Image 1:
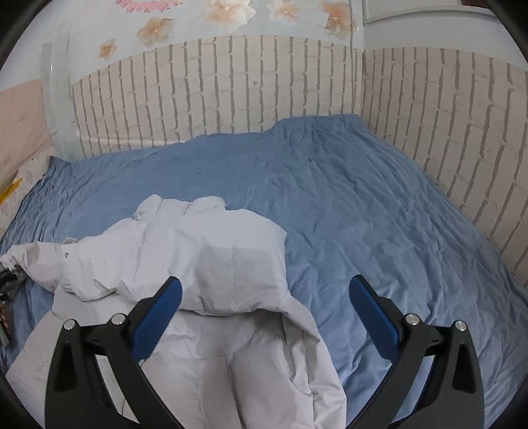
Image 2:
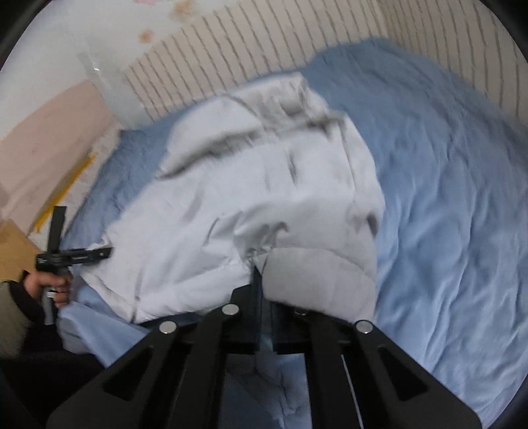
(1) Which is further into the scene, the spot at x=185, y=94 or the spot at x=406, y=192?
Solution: The spot at x=185, y=94.
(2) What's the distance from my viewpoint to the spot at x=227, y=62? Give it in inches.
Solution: About 40.8 inches.
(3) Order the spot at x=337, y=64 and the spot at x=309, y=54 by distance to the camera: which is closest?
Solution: The spot at x=337, y=64.
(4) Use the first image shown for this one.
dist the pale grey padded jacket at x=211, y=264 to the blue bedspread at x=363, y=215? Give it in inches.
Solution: About 17.0 inches.
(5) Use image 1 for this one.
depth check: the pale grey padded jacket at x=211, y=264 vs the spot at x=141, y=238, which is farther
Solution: The spot at x=141, y=238.
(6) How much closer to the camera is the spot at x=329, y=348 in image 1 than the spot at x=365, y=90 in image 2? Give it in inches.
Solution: 10.9 inches.
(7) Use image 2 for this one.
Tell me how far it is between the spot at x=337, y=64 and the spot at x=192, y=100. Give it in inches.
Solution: About 39.6 inches.
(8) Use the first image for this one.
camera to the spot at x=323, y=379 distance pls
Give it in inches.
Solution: About 6.6 inches.
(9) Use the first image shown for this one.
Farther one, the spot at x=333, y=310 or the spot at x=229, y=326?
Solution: The spot at x=333, y=310.
